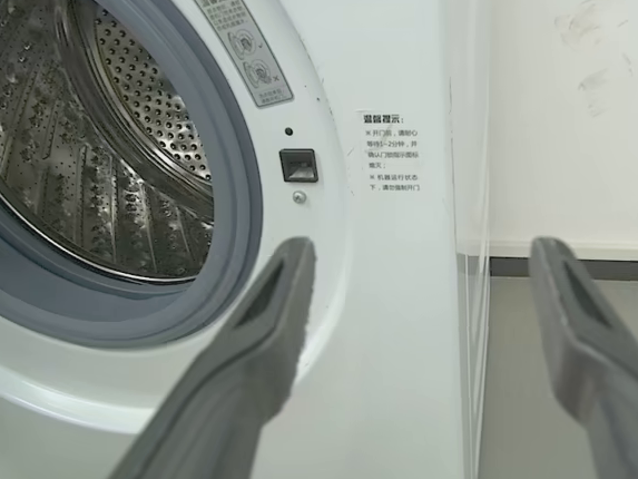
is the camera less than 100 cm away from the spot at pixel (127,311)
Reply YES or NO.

YES

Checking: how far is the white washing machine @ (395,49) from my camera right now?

27.7 cm

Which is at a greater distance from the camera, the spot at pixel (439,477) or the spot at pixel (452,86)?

the spot at pixel (439,477)

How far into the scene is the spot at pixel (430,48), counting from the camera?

27.1 cm

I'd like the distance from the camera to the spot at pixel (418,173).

30.9 cm

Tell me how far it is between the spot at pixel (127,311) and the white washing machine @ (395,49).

34.6 cm

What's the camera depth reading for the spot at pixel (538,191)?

91.0 cm

